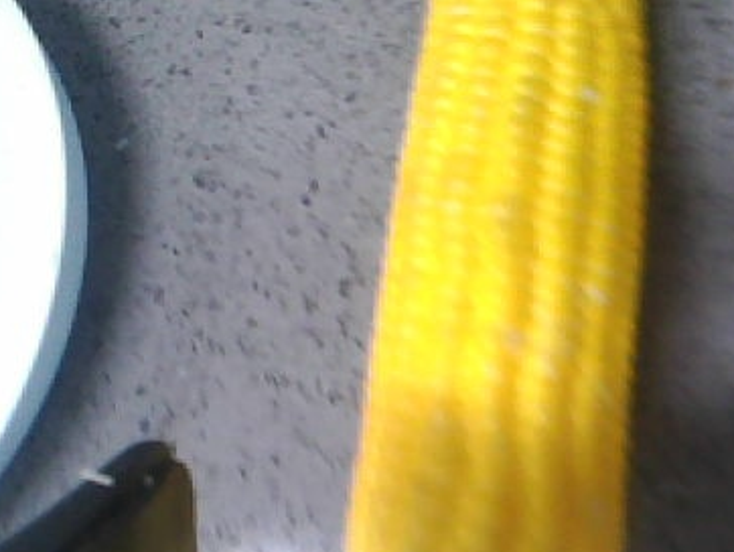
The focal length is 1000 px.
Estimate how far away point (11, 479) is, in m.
0.232
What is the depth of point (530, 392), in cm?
16.1
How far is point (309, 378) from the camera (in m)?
0.222
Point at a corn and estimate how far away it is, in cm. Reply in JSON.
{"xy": [489, 486], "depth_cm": 15.8}
